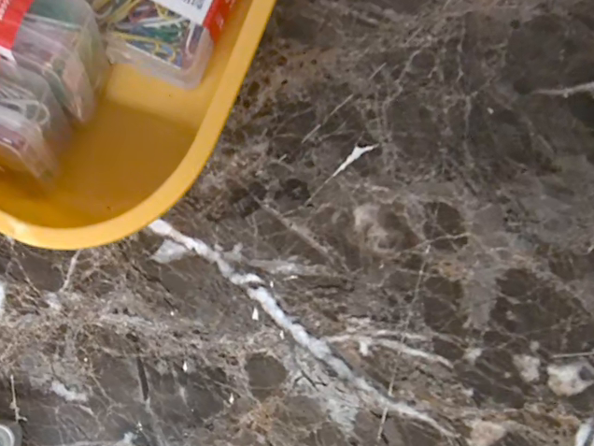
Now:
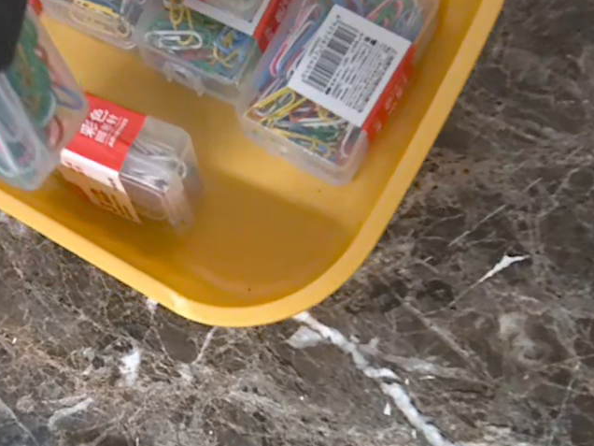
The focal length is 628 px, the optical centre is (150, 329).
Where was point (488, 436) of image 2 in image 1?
[351, 327]
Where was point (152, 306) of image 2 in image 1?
[9, 236]
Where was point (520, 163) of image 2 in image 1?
[365, 49]
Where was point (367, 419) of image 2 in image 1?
[237, 326]
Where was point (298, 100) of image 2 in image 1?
out of view
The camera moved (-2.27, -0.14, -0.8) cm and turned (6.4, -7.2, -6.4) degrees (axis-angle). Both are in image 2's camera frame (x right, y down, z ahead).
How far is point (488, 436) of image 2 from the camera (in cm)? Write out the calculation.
In image 1: (351, 327)
Lens distortion: small, but non-square pixels can throw off triangulation
Estimated depth ≈ 23.7 cm
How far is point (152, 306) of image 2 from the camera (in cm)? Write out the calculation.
In image 1: (9, 236)
Lens distortion: small, but non-square pixels can throw off triangulation
Estimated depth ≈ 27.4 cm
